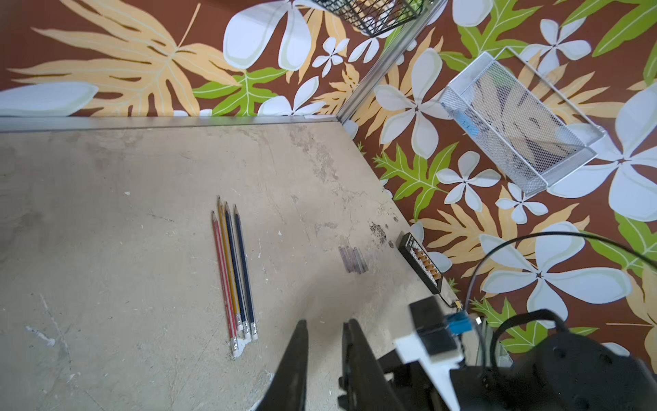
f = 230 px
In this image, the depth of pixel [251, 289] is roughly 0.327 metres.
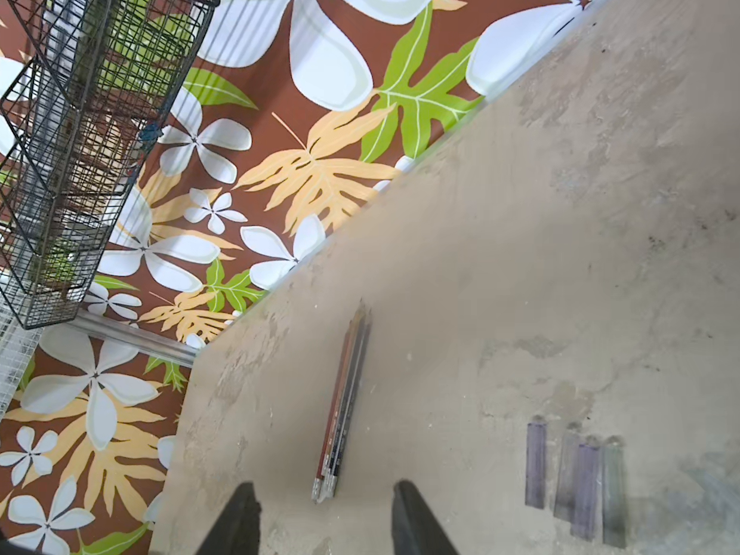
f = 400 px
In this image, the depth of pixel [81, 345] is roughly 0.835 metres.
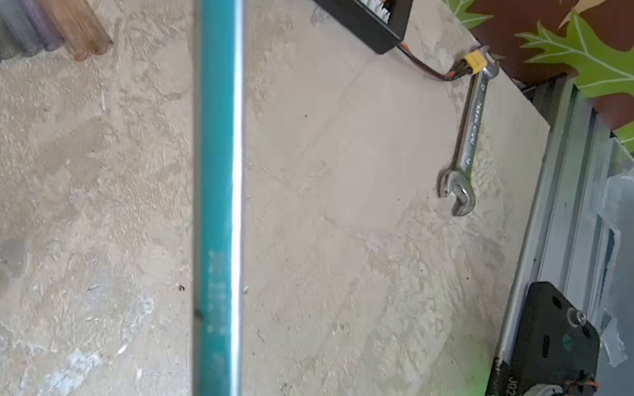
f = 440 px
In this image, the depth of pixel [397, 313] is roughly 0.291 metres.
